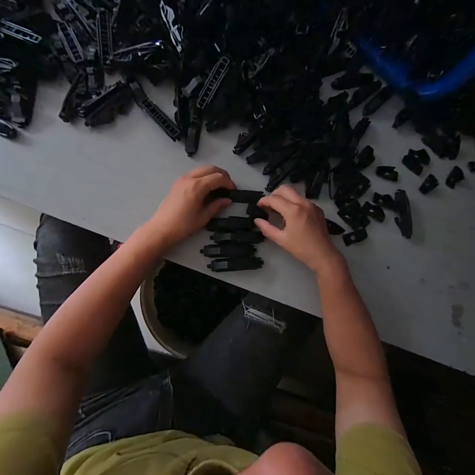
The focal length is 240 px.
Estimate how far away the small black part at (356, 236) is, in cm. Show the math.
Opposite edges: (343, 241), (366, 231)
True size ≈ 4.1 cm
Apparent size = √((366 - 343)² + (241 - 231)²) = 25 px
Distance = focal length × true size / apparent size = 240 × 4.1 / 25 = 39.4 cm
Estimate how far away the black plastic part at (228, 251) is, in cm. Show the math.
Opposite edges: (200, 251), (256, 249)
True size ≈ 8.3 cm
Apparent size = √((256 - 200)² + (251 - 249)²) = 56 px
Distance = focal length × true size / apparent size = 240 × 8.3 / 56 = 35.6 cm
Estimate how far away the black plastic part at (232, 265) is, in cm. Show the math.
Opposite edges: (207, 266), (263, 262)
True size ≈ 8.4 cm
Apparent size = √((263 - 207)² + (266 - 262)²) = 56 px
Distance = focal length × true size / apparent size = 240 × 8.4 / 56 = 36.0 cm
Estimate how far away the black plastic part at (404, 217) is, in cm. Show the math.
Opposite edges: (399, 189), (407, 239)
True size ≈ 8.4 cm
Apparent size = √((407 - 399)² + (239 - 189)²) = 51 px
Distance = focal length × true size / apparent size = 240 × 8.4 / 51 = 39.5 cm
